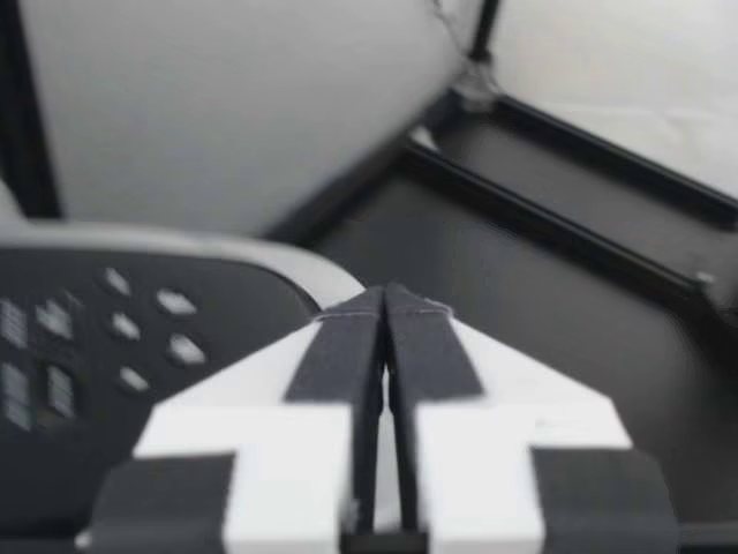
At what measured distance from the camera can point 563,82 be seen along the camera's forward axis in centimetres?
90.7

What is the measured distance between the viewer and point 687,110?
92.4cm

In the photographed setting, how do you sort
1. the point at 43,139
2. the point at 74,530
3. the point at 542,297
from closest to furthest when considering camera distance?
the point at 74,530 < the point at 43,139 < the point at 542,297

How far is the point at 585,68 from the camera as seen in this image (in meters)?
0.894

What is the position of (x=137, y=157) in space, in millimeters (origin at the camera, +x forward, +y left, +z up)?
(451, 156, 71)

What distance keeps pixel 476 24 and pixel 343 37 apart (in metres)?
0.281

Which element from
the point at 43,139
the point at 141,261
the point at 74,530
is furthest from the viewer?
the point at 43,139

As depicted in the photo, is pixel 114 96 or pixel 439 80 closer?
pixel 114 96

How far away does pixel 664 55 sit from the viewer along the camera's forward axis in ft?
2.881

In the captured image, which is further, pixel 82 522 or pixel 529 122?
pixel 529 122

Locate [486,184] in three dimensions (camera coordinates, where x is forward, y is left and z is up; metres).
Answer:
(0.738, -0.094, 0.089)

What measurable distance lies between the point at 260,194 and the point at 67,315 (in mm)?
431

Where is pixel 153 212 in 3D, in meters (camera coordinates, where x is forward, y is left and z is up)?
(0.489, 0.158, 0.040)

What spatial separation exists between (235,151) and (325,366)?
19.03 inches

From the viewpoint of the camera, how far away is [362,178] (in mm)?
727

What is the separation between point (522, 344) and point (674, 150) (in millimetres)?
428

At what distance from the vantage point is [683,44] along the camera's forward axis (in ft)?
2.837

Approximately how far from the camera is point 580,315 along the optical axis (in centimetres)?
65.3

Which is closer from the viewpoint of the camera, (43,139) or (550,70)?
(43,139)

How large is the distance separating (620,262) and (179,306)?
22.80 inches

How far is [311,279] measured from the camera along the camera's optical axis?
0.721ft

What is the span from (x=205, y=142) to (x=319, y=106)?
0.141 meters

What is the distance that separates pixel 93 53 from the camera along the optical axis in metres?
0.384
